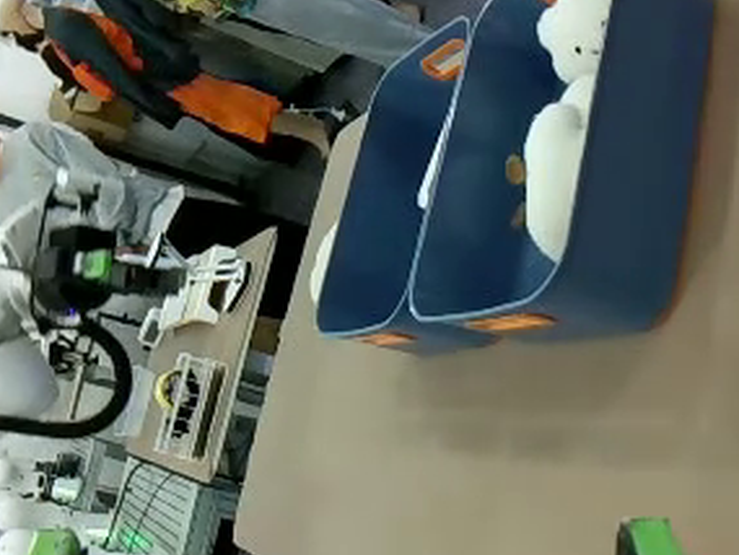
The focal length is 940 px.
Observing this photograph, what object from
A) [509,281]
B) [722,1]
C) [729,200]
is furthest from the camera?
[509,281]

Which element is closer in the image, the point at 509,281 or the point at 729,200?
the point at 729,200

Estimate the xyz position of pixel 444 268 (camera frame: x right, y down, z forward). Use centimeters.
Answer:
(5.7, -0.7, 70.8)

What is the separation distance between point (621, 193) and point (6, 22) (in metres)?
4.895

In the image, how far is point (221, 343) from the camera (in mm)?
2168

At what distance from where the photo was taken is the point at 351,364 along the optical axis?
1.039 meters

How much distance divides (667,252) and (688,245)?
20 mm

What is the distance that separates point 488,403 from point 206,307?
1.691m

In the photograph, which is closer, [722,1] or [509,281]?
[722,1]

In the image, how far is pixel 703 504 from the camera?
0.489 meters

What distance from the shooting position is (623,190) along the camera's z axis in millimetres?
543

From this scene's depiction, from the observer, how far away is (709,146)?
1.897 ft

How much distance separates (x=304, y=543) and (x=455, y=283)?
1.397ft

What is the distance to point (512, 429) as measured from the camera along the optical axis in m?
0.695

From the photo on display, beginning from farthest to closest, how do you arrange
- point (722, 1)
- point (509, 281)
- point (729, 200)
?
point (509, 281)
point (722, 1)
point (729, 200)

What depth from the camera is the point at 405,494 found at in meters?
0.820

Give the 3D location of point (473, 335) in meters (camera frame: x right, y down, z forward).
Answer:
(0.082, 0.046, 0.738)

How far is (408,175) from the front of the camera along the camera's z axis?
3.011ft

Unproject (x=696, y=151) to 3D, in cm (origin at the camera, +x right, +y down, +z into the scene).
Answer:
(21.3, -8.3, 58.5)

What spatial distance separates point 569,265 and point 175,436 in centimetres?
178.8

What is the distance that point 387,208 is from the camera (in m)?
0.907

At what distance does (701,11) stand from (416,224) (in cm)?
38.4
